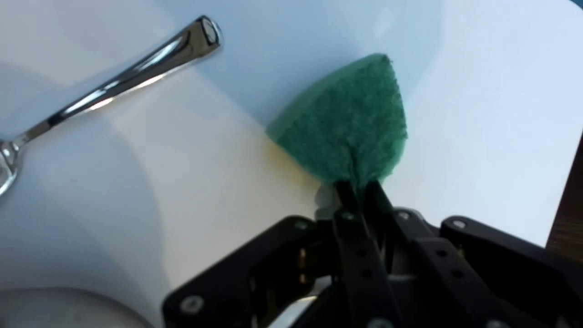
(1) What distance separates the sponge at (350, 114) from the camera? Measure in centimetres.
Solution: roughly 16.7 cm
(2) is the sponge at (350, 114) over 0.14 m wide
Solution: no
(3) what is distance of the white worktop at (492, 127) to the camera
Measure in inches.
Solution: roughly 7.5 in
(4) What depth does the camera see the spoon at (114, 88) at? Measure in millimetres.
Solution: roughly 163 mm
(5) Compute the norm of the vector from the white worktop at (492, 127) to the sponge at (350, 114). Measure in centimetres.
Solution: roughly 8.8 cm
